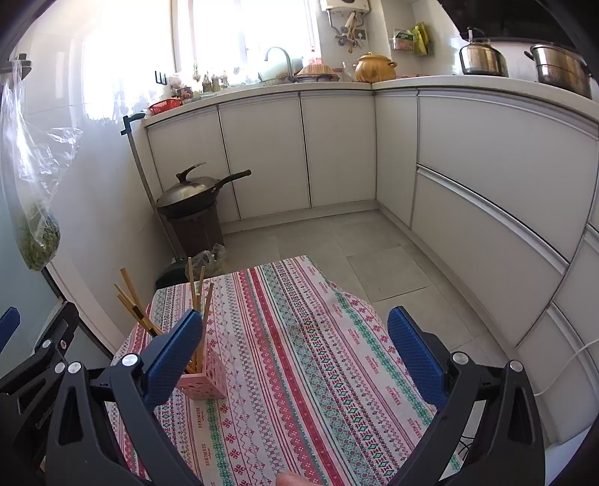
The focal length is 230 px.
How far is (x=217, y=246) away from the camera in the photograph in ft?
3.33

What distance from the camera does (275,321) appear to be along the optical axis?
44.6cm

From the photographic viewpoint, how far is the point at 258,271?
0.59m

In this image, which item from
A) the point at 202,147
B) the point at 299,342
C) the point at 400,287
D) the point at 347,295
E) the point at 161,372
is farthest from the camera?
the point at 202,147

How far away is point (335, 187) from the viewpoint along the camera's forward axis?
1.25 meters

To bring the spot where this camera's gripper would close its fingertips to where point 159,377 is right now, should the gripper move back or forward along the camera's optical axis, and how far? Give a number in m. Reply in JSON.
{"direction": "back", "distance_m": 0.066}

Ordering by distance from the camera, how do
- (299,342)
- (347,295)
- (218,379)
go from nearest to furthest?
(218,379), (299,342), (347,295)

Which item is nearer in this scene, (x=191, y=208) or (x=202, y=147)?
(x=191, y=208)

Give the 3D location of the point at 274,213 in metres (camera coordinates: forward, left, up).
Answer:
(1.287, 0.117, 0.190)

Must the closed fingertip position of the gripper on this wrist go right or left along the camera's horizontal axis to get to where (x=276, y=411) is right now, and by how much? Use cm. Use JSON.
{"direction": "left", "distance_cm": 3.1}

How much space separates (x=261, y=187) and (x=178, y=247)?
21.16 inches

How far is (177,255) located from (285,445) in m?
0.92

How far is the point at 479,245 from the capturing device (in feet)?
1.86

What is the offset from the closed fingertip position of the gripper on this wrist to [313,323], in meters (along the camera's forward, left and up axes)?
(0.305, -0.034, -0.113)

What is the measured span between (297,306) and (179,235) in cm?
76.8

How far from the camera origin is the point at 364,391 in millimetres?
306

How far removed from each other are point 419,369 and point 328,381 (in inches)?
12.43

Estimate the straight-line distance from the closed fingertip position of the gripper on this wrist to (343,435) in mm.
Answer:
276

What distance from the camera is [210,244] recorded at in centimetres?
103.7

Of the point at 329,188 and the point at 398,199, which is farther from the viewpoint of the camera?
the point at 329,188

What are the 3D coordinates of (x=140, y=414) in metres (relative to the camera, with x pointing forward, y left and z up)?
(0.039, 0.043, -0.046)

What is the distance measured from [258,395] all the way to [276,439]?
8.6 centimetres

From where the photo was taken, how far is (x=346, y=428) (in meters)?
0.26

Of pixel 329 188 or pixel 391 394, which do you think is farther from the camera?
pixel 329 188

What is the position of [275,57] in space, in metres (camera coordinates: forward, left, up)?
(1.062, 0.126, 1.179)

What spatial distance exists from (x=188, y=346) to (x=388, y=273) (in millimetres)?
931

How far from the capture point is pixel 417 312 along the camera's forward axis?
0.72m
